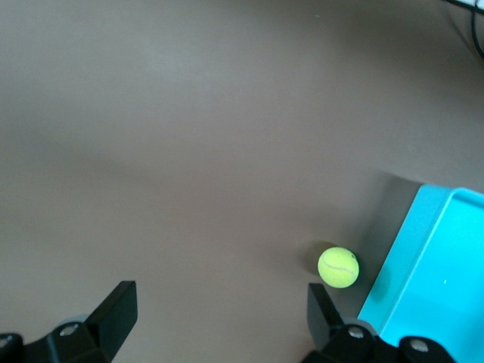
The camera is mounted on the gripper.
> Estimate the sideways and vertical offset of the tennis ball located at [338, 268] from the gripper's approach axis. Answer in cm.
Right 16.4 centimeters and down 11.0 centimeters.
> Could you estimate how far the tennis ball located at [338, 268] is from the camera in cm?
Roughly 46.3 centimeters.
